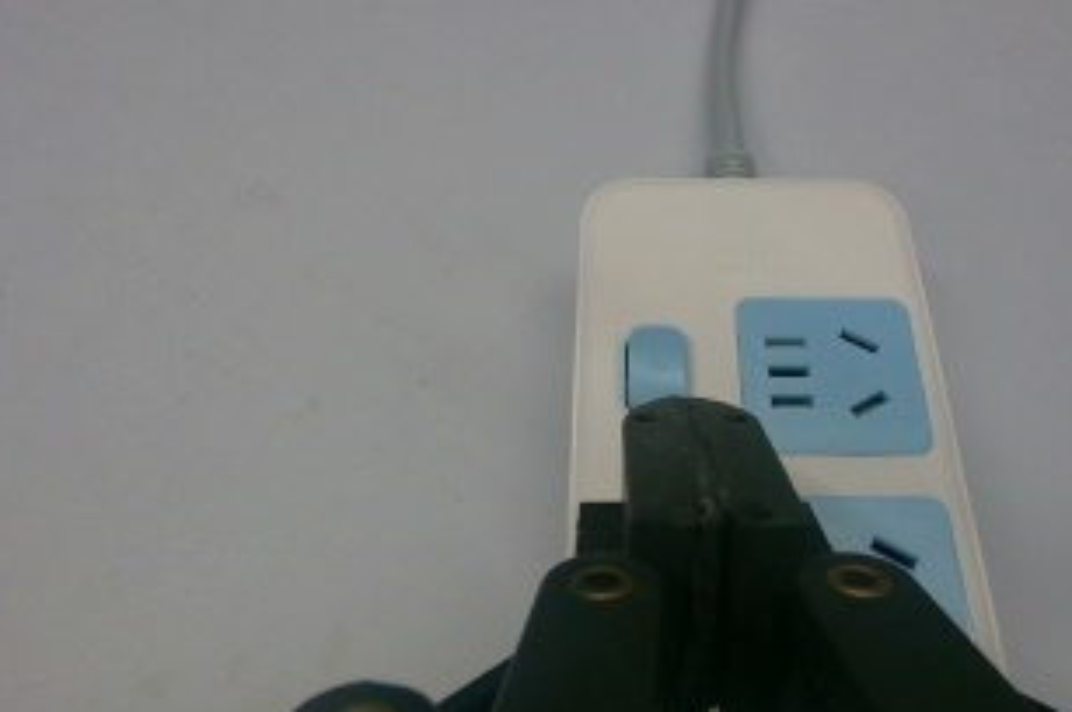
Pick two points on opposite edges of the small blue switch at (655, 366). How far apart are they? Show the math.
True size ≈ 1.1 cm
Edges: (626, 366), (686, 366)
Size in the image = 686 - 626 = 60 px
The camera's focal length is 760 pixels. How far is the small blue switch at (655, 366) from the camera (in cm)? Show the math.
Depth = focal length * true size / size in the image = 760 * 1.1 / 60 = 13.9 cm
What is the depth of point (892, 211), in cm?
16.3
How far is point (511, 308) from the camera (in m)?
0.186
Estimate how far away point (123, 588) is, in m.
0.154
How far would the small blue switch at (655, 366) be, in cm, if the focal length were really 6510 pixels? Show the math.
Depth = focal length * true size / size in the image = 6510 * 1.1 / 60 = 119.4 cm
